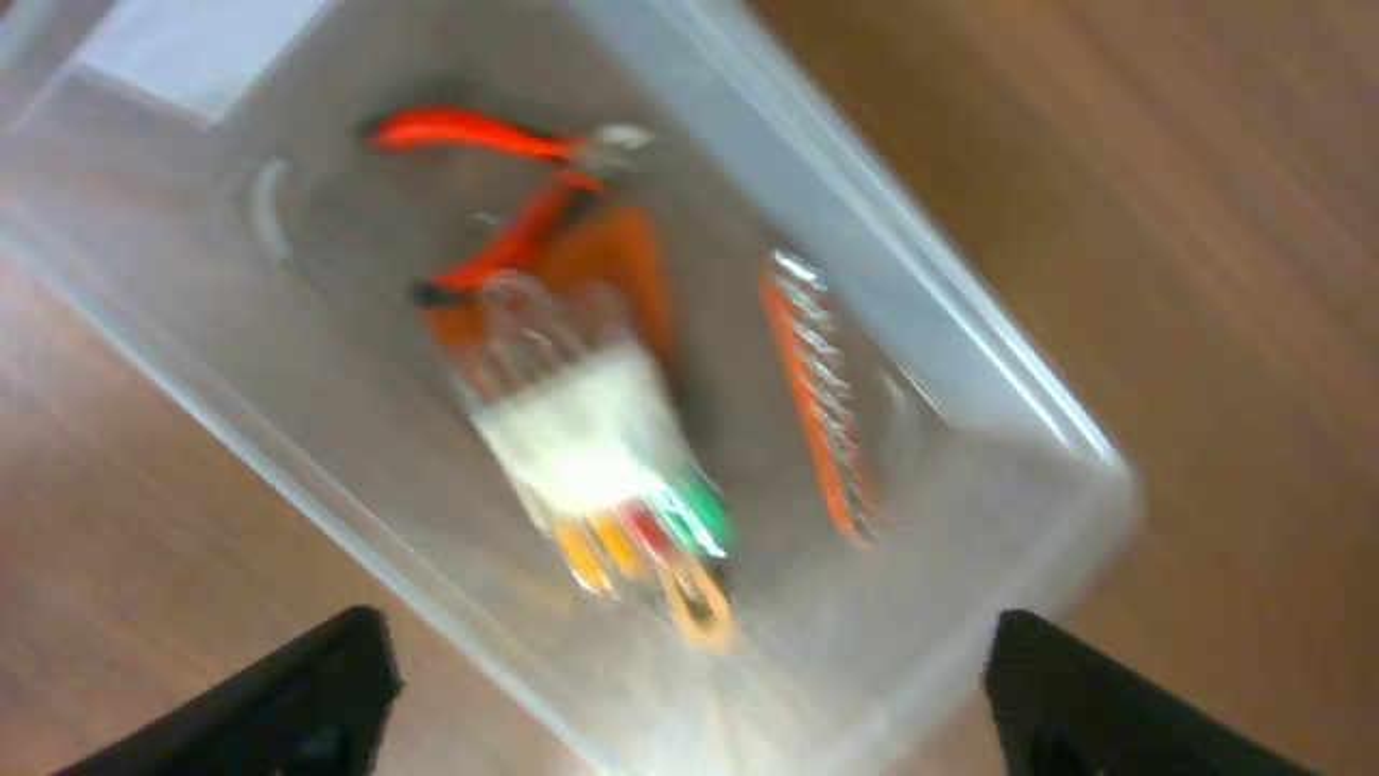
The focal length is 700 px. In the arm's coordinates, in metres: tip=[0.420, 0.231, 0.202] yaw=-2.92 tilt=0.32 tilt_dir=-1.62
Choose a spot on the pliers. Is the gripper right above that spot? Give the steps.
Pliers: pixel (423, 128)
Spot straight below the gripper: (646, 432)
Offset right in the image ≈ -0.086 m
Offset up in the image ≈ 0.114 m
Image right, in the arm's axes = (cos(yaw), sin(yaw)) = (cos(-2.92), sin(-2.92)) = (-0.976, -0.220)
Image up, in the arm's axes = (-sin(yaw), cos(yaw)) = (0.220, -0.976)
Move = offset right · image right + offset up · image up = -0.086 · (-0.976, -0.220) + 0.114 · (0.220, -0.976) = (0.109, -0.092) m
Goal = tip + move = (0.420, 0.231) + (0.109, -0.092) = (0.529, 0.139) m
Length of the move = √(0.109² + (-0.092)²) = 0.143 m
Lined up (within 0.02 m)? 0.143 ≥ 0.02, so no
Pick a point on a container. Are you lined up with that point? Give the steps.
Container: pixel (207, 216)
Spot straight below the gripper: (646, 432)
Offset right in the image ≈ -0.178 m
Offset up in the image ≈ 0.081 m
Image right, in the arm's axes = (cos(yaw), sin(yaw)) = (cos(-2.92), sin(-2.92)) = (-0.976, -0.220)
Image up, in the arm's axes = (-sin(yaw), cos(yaw)) = (0.220, -0.976)
Move = offset right · image right + offset up · image up = -0.178 · (-0.976, -0.220) + 0.081 · (0.220, -0.976) = (0.192, -0.040) m
Goal = tip + move = (0.420, 0.231) + (0.192, -0.040) = (0.612, 0.191) m
Length of the move = √(0.192² + (-0.040)²) = 0.196 m
Lined up (within 0.02 m)? 0.196 ≥ 0.02, so no
